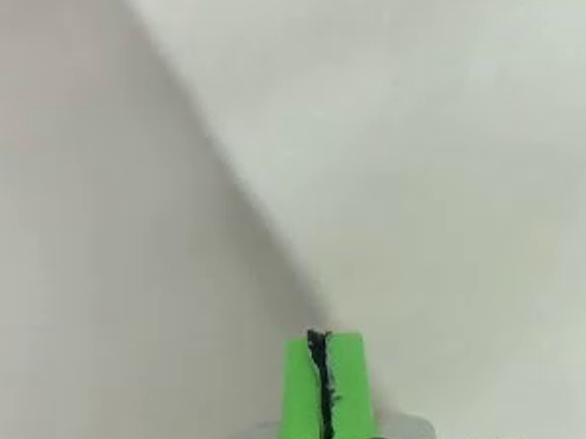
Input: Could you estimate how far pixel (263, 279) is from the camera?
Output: 34.4 cm
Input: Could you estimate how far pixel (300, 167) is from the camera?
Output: 16.7 cm
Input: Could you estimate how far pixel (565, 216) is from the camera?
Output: 18.1 cm
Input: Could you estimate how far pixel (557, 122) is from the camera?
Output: 17.7 cm
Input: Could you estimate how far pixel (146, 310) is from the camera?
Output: 36.2 cm
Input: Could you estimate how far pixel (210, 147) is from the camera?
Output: 32.5 cm
